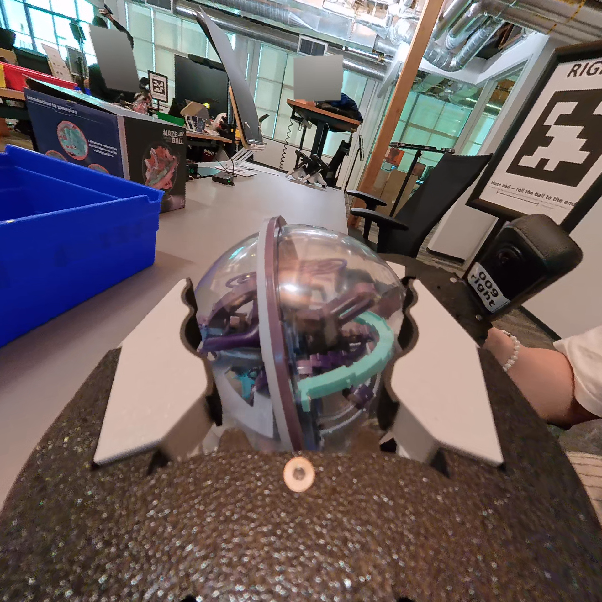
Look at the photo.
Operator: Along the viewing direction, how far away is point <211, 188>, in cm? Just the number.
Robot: 85.2
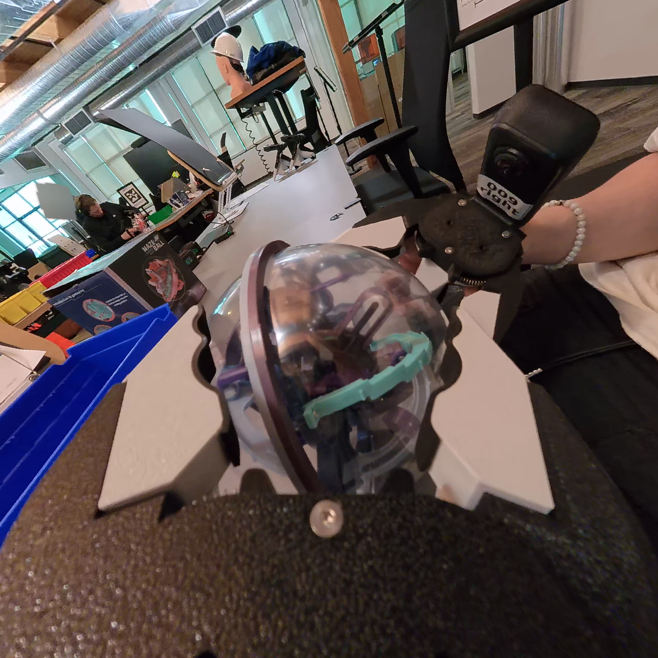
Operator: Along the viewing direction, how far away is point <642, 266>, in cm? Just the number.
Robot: 27.6
